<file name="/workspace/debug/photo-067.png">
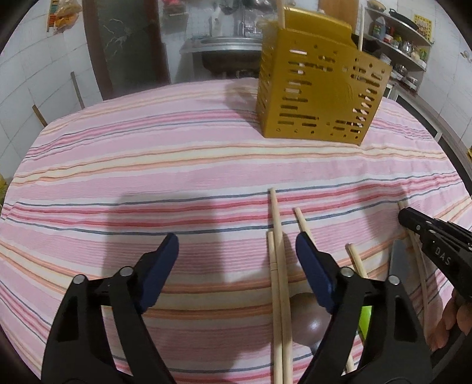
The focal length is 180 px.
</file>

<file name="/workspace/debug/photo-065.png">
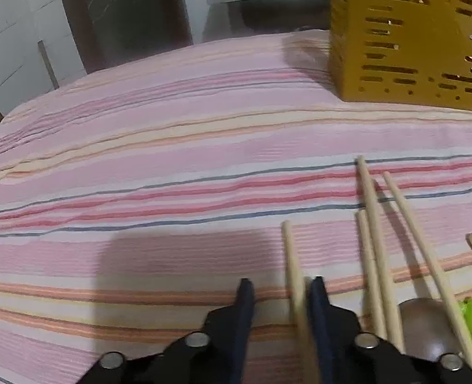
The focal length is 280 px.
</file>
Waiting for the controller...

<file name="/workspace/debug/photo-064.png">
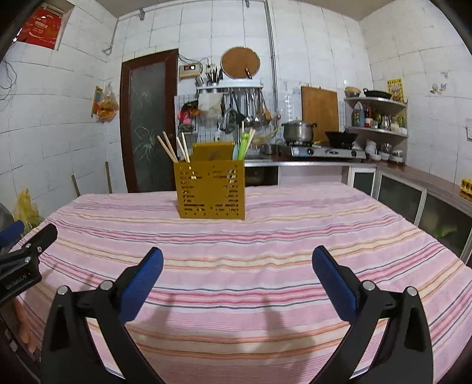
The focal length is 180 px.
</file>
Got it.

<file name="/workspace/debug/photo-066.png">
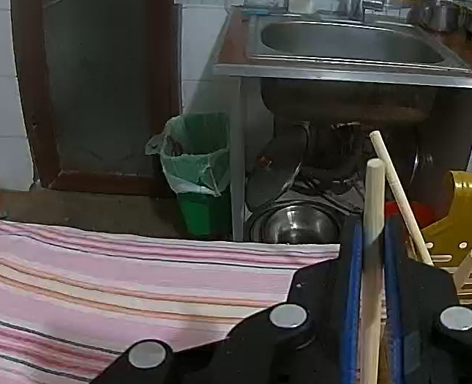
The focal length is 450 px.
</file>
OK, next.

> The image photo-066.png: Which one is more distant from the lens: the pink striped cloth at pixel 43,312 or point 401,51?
I think point 401,51.
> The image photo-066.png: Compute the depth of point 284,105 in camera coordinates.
It's about 1024 mm away.
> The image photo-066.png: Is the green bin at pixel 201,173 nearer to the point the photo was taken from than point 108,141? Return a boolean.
True
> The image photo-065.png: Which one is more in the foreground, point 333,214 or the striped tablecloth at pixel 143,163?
That would be point 333,214.
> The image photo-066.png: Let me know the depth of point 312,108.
The depth is 1008 mm.
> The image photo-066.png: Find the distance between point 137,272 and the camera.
Maybe 396 mm.
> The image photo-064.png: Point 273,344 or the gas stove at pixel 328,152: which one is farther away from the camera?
It would be the gas stove at pixel 328,152.
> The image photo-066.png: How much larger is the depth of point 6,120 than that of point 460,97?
Around 671 mm, I think.
